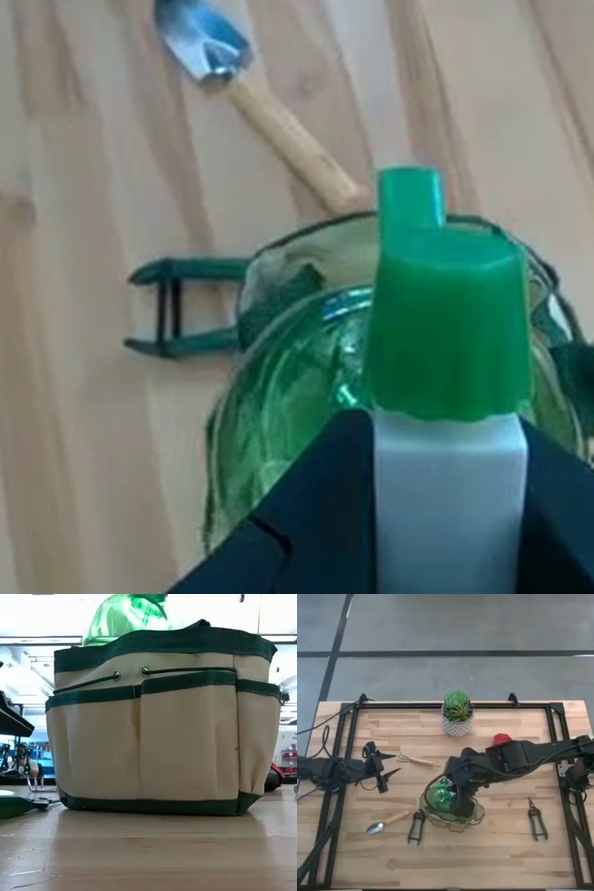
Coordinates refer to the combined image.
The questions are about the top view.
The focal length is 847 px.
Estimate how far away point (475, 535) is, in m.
0.083
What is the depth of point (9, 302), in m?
0.426
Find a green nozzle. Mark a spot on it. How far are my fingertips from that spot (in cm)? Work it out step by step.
Where the fingertips would meet: pixel (441, 452), depth: about 10.9 cm
Green nozzle: pixel (442, 330), depth: about 8.3 cm
Ahead = object depth - fingertip depth = 8.3 - 10.9 = -2.6 cm
Right of the fingertips: about -0.2 cm
Down from the fingertips: about -1.6 cm
Distance = sqrt(ahead^2 + right^2 + down^2) = sqrt((-2.6)^2 + (-0.2)^2 + (-1.6)^2) = 3.1 cm
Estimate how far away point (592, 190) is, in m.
0.393
